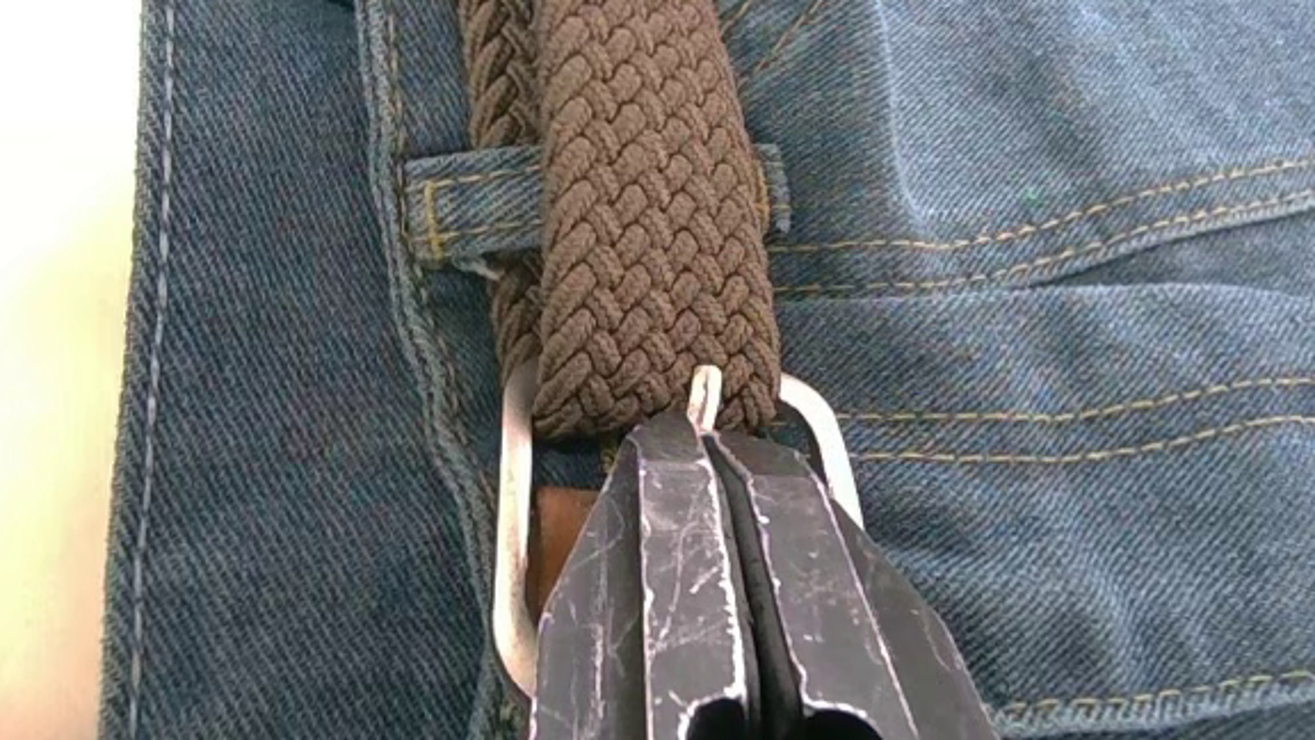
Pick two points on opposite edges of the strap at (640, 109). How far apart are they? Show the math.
True span ≈ 3.4 cm
Edges: (472, 133), (737, 96)
Span in the image = √((737 - 472)² + (133 - 96)²) = 268 px
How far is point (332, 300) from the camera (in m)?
0.115
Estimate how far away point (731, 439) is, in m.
0.096
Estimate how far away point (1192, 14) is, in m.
0.175
